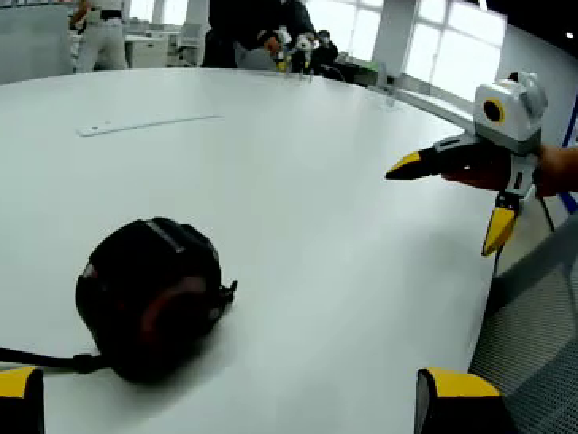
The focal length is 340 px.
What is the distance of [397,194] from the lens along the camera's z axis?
1.743 feet

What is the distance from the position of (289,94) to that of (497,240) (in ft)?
3.133

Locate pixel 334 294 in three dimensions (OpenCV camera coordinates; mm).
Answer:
(40, 68, 288)

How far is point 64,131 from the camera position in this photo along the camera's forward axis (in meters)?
0.459

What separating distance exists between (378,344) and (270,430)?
11.6 centimetres

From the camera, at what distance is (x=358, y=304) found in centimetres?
28.4

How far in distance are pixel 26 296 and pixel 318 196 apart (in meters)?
0.362

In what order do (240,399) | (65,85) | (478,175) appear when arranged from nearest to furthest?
(240,399)
(478,175)
(65,85)

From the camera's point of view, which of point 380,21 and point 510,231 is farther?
point 380,21

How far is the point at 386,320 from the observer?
0.898ft

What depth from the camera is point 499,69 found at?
4212 mm

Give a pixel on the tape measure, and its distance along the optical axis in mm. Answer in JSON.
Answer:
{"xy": [151, 296], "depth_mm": 146}

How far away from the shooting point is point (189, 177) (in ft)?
1.350

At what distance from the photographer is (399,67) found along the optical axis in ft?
16.450

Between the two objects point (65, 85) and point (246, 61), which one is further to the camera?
point (246, 61)

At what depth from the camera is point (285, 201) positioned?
1.363ft

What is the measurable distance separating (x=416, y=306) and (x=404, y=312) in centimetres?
2.1

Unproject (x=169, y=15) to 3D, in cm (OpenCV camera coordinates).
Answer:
(-222.8, -400.1, 544.7)
